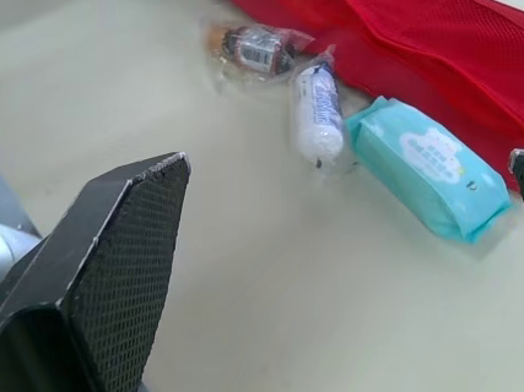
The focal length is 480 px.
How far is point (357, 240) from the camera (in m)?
0.255
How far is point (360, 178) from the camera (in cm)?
28.2
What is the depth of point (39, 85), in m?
0.317
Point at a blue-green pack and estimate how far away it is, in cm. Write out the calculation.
Location: (428, 169)
Endpoints: (367, 109), (489, 226)
Size in the image = sqrt((489 - 367)**2 + (226 - 109)**2) = 169 px
Real size ~ 9.7 cm
Distance = focal length * real size / size in the image = 480 * 9.7 / 169 = 27.6 cm
